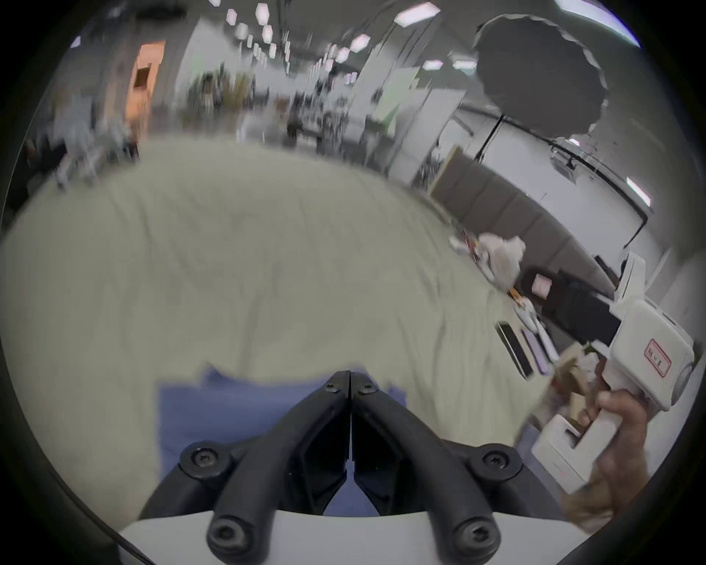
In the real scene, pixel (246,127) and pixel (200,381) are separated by 485 cm, point to point.
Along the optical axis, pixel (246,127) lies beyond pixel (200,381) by 295 cm.
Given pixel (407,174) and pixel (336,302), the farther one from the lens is pixel (407,174).
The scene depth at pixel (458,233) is 84 cm.
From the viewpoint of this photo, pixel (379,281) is 36 cm away.
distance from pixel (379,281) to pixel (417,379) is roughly 18 cm
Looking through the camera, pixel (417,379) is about 25 cm away.
